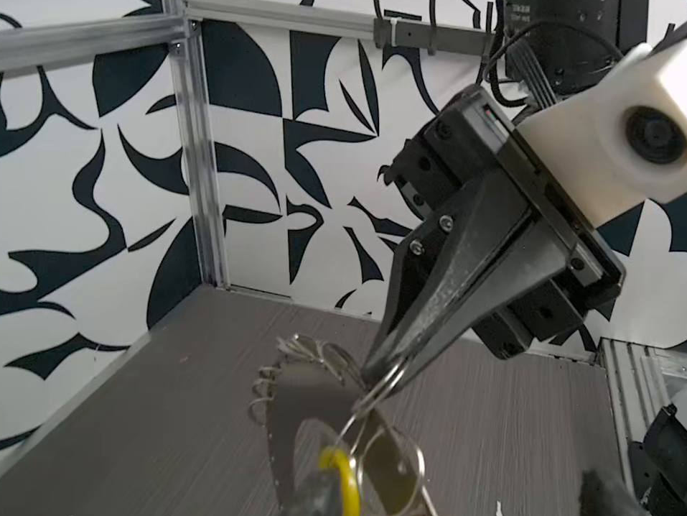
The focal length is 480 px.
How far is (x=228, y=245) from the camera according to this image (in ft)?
3.203

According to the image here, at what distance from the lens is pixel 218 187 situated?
0.923 m

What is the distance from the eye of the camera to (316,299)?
3.146 feet

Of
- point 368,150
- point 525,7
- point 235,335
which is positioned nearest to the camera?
point 525,7

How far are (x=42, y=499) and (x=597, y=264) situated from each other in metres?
0.649

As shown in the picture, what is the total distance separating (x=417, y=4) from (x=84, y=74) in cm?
43.6

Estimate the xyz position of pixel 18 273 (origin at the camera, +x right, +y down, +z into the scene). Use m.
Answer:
(-0.366, 0.013, 0.670)

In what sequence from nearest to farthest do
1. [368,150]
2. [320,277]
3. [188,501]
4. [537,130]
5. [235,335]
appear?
[537,130] < [188,501] < [368,150] < [235,335] < [320,277]

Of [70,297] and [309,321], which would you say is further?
[309,321]

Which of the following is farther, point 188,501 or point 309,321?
point 309,321

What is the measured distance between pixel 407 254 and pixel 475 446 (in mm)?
507

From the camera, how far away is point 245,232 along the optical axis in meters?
0.949

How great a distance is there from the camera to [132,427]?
27.38 inches

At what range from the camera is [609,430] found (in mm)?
623

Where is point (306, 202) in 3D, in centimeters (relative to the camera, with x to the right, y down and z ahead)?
(-5.6, -9.4, 87.0)

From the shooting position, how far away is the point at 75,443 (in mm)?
683

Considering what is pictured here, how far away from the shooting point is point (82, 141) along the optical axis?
2.314 feet

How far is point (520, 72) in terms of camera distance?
0.717 feet

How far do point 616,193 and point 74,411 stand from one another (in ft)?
2.413

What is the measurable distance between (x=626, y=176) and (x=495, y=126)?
2.23 inches

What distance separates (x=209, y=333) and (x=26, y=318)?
0.230 metres

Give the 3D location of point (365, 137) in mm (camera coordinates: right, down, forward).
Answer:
(39, -182, 773)

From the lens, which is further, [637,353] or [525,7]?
[637,353]
